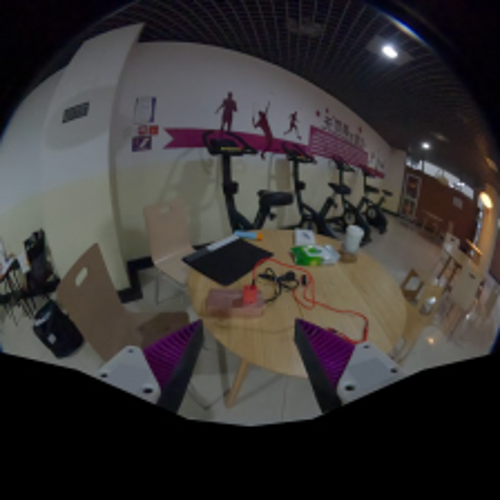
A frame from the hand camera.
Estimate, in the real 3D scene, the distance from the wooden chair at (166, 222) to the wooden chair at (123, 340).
92.2 cm
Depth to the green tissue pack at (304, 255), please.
80.7 cm
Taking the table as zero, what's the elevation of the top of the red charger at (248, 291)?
7.2 cm
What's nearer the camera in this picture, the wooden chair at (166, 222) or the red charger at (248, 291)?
the red charger
